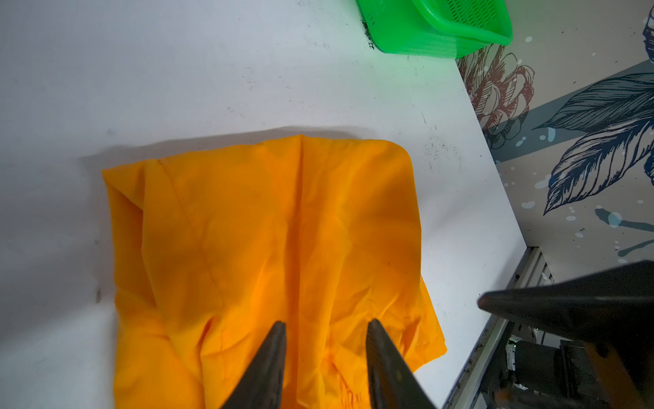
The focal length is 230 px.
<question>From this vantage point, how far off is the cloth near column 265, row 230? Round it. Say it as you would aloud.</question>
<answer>Seventeen centimetres</answer>
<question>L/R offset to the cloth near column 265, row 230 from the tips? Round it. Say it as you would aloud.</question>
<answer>Four centimetres left</answer>
